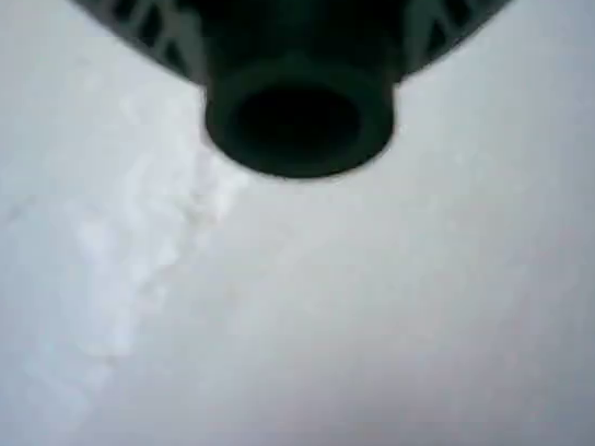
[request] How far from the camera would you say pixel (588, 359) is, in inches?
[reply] roughly 9.1 in
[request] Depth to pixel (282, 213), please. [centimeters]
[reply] roughly 20.3 cm
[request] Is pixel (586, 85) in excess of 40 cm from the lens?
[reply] no
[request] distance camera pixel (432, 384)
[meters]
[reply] roughly 0.237 m
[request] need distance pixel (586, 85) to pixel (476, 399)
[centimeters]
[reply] roughly 15.1 cm
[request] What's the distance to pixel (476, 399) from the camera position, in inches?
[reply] roughly 9.5 in
